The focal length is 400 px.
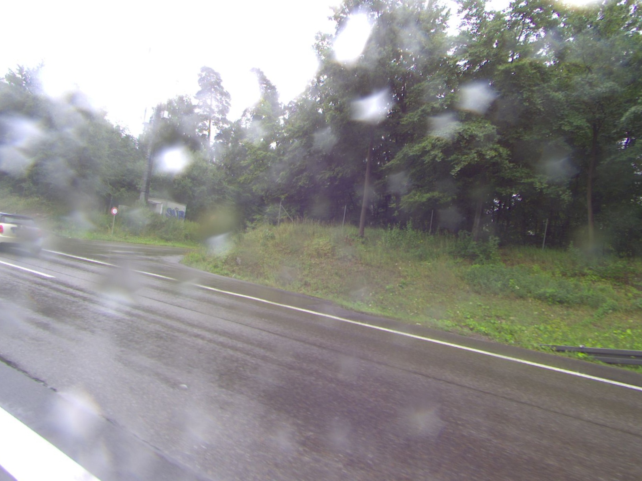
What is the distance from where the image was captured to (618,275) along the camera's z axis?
44.7 feet

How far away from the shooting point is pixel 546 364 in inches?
381

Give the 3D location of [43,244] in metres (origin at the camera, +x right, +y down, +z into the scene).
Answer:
(-10.08, 0.14, 14.44)

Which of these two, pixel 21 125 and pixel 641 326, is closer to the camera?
pixel 641 326

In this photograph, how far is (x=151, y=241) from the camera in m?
35.2

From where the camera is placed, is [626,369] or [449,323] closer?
[626,369]

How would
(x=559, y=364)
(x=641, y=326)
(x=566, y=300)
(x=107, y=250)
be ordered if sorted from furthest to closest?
(x=107, y=250)
(x=566, y=300)
(x=641, y=326)
(x=559, y=364)

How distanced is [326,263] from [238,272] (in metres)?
3.90

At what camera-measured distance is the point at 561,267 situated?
14.1m

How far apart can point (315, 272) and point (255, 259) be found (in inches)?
139

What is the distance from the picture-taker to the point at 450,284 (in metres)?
13.8

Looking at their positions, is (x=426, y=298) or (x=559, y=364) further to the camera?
(x=426, y=298)

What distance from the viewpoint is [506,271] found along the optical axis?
14070 millimetres

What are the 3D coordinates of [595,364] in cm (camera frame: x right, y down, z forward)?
(603, 264, 861)

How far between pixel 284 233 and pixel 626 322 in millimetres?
15401

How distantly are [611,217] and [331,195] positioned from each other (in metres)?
14.7

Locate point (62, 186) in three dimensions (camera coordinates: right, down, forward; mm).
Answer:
(-23581, -4685, 36299)

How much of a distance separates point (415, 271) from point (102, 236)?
27.0 metres

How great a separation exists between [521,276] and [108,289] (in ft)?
41.8

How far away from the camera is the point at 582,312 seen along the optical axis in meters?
11.5

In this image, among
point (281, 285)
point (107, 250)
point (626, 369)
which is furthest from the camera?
point (107, 250)

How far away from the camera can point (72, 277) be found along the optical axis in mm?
10135

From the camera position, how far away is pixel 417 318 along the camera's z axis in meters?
11.4
